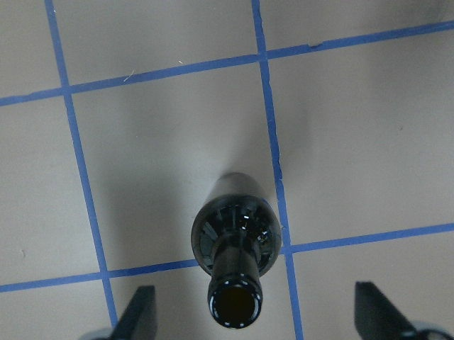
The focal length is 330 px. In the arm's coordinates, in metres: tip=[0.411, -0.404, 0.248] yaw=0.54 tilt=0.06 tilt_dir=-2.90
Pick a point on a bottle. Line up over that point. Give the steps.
Bottle: pixel (235, 240)
Where the gripper would land: (253, 284)
Offset right in the picture ~ -0.011 m
Offset up in the picture ~ 0.005 m
Picture right, in the arm's axes = (cos(yaw), sin(yaw)) = (cos(0.54), sin(0.54)) = (0.858, 0.514)
Picture up, in the arm's axes = (-sin(yaw), cos(yaw)) = (-0.514, 0.858)
Move = offset right * picture right + offset up * picture up = -0.011 * (0.858, 0.514) + 0.005 * (-0.514, 0.858) = (-0.012, -0.001) m
New position = tip + move = (0.411, -0.404) + (-0.012, -0.001) = (0.399, -0.405) m
Length of the move = sqrt((-0.012)**2 + (-0.001)**2) = 0.012 m
Already lined up (within 0.02 m)? 0.012 < 0.02, so yes
